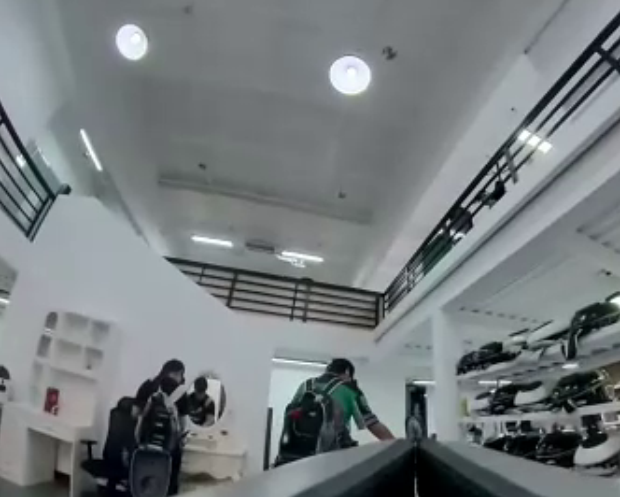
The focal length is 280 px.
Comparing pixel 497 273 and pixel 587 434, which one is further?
pixel 497 273

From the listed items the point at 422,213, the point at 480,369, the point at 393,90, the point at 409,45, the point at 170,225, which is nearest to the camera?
the point at 480,369

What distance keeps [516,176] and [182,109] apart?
493.6 cm

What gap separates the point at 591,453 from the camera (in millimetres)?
754

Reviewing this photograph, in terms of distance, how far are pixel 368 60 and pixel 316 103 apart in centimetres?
100.6

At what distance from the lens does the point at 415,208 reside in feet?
15.336

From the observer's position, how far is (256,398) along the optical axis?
3.031 m

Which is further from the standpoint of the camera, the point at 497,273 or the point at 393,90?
the point at 393,90

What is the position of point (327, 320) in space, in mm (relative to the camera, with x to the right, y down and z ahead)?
(282, 1281, 5012)

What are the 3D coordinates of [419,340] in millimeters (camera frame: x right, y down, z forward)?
(1659, 1440, 3994)

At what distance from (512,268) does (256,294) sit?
13.609 ft

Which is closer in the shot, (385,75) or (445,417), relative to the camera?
(445,417)

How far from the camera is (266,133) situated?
4.867 meters

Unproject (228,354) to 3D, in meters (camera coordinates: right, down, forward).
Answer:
(-0.998, 1.188, 3.270)

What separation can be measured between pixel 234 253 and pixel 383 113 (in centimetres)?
402.3

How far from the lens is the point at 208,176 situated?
5.937 m

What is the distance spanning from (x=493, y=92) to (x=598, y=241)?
7.576 feet

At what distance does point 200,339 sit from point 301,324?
6.446 ft

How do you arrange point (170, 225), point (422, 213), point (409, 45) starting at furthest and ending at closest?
point (170, 225) > point (422, 213) > point (409, 45)

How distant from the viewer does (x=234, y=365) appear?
3210 millimetres

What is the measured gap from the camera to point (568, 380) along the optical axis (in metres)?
1.133

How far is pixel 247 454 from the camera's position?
2620 millimetres

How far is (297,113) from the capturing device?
4.424m
